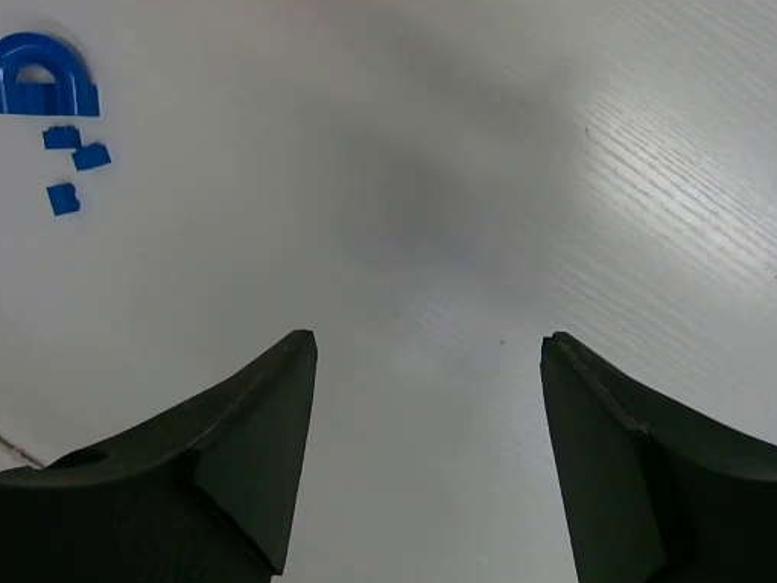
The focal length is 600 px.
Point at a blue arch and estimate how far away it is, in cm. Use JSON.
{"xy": [70, 96], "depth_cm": 29.5}
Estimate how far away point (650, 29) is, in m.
0.252
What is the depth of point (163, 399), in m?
0.338
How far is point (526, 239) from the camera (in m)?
0.282
